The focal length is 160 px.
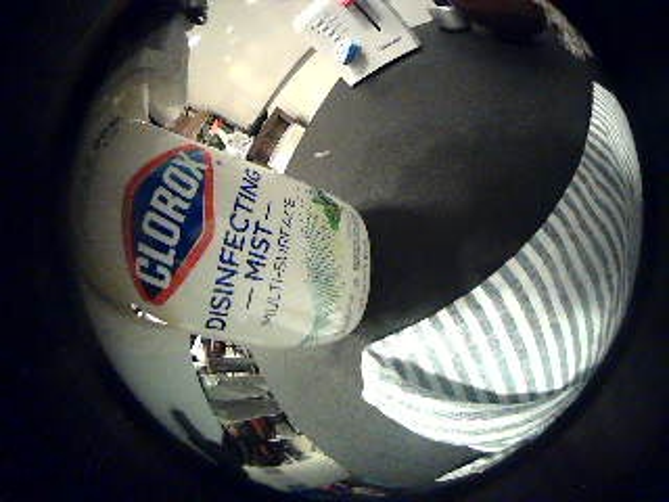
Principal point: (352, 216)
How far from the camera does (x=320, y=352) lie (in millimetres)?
104

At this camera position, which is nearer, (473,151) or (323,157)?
(473,151)

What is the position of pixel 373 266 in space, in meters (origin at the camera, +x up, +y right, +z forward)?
(-0.040, 0.013, 0.109)

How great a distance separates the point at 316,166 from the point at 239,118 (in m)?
1.571

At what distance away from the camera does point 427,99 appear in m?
0.133

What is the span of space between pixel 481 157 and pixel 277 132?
1.108 metres

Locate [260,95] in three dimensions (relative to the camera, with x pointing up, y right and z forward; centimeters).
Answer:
(79.4, -65.0, 81.0)

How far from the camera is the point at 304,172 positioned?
24.9 centimetres

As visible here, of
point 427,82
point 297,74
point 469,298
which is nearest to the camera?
point 469,298

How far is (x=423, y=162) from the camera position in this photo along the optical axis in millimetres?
113

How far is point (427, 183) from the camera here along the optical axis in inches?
4.14

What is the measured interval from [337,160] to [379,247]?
5.09 inches

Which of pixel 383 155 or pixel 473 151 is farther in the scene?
pixel 383 155

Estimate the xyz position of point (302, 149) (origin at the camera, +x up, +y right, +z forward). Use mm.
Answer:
(127, -110, 305)

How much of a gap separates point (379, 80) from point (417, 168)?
0.707ft

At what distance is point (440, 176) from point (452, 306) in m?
0.082

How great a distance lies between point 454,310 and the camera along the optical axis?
0.065 m

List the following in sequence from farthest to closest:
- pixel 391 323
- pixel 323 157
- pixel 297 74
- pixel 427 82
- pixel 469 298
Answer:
1. pixel 297 74
2. pixel 323 157
3. pixel 427 82
4. pixel 391 323
5. pixel 469 298

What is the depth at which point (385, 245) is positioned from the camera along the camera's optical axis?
109mm

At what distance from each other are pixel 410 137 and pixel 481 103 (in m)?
0.074

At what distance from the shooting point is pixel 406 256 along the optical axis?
96mm

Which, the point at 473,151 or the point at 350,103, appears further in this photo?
the point at 350,103

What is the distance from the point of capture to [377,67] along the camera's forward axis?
0.740ft
